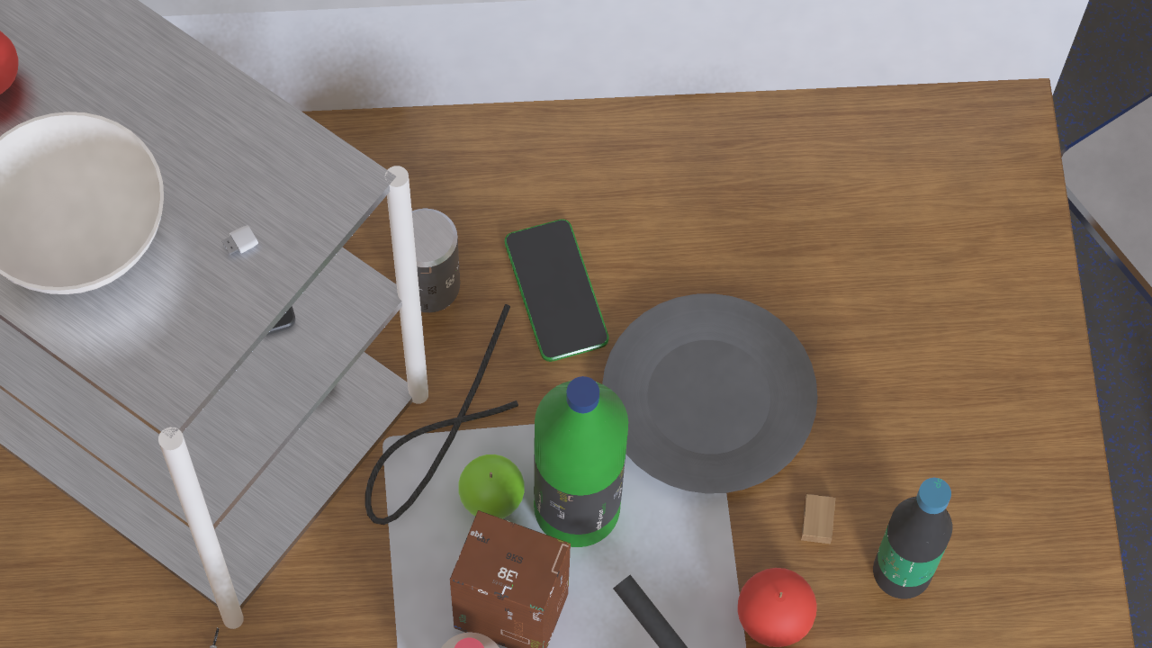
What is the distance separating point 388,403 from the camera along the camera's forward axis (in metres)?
2.702

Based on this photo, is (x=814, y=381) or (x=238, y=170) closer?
(x=238, y=170)

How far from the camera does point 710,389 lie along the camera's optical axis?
272.3cm

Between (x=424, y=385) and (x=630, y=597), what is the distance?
332 millimetres

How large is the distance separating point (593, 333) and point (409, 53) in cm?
35.0

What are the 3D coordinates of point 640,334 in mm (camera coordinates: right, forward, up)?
(67, 2736, -11)

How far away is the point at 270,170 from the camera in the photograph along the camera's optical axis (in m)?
2.260

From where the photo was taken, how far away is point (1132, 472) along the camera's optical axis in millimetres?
3640

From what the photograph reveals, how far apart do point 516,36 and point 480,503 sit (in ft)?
1.609

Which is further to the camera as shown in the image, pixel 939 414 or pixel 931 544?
pixel 939 414

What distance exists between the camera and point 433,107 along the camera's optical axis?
285.4 cm

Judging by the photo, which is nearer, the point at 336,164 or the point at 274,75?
the point at 336,164

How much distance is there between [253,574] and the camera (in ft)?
8.618

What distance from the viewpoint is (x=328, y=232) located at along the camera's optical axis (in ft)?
7.342

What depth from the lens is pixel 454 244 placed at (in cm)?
265.8

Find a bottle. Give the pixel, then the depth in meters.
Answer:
(579, 461), 2.439 meters

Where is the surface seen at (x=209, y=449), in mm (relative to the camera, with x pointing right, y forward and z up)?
(-337, 2418, -115)

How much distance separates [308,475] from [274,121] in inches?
20.10
